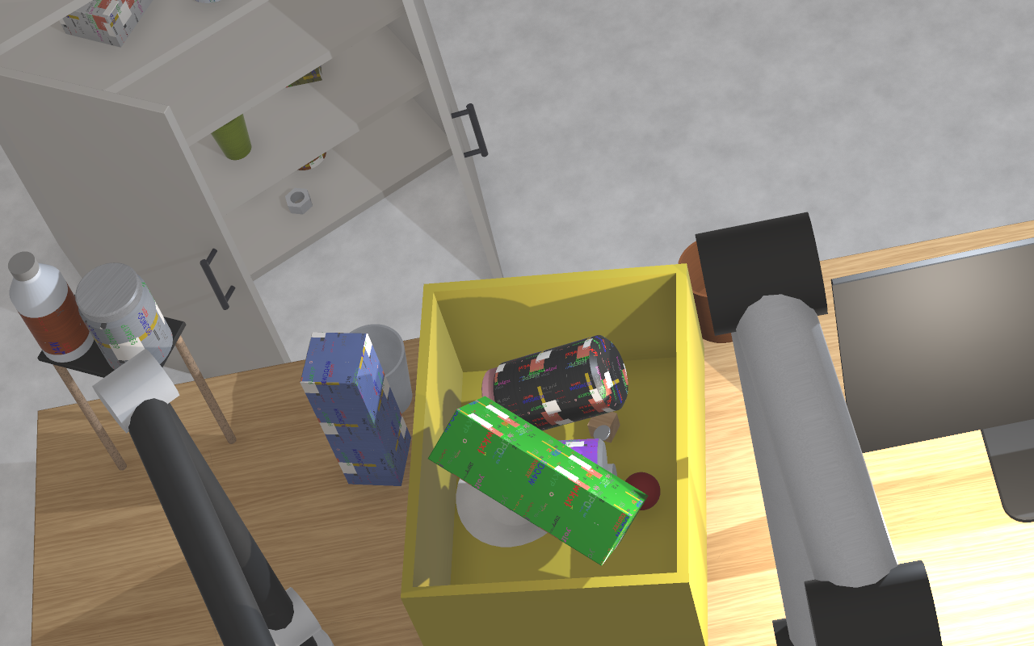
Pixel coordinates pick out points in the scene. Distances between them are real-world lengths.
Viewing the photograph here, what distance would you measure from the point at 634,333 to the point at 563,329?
0.270 ft

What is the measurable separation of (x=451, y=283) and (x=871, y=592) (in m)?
0.908

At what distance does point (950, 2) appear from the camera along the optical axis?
12.552ft

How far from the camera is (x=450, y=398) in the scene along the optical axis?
262.8cm

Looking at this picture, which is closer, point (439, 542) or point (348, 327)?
point (439, 542)

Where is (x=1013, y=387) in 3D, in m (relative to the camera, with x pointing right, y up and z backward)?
(0.521, -0.067, -2.393)

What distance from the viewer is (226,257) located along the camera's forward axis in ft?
10.763

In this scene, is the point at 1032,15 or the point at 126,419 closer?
the point at 126,419

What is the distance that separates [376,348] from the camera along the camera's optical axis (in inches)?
105.78

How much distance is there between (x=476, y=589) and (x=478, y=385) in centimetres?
40.2

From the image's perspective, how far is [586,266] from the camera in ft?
11.986

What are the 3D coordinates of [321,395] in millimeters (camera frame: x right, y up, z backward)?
(-214, -79, -2495)

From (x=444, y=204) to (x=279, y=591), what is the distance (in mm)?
1470

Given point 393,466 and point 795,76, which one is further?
point 795,76

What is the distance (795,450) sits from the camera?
5.999ft

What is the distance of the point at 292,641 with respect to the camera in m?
2.426

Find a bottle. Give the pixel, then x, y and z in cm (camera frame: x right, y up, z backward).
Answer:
(48, 308), at (-50.3, 1.5, -244.4)

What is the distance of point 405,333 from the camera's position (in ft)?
11.950

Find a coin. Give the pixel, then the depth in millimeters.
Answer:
(602, 432), 2498 millimeters
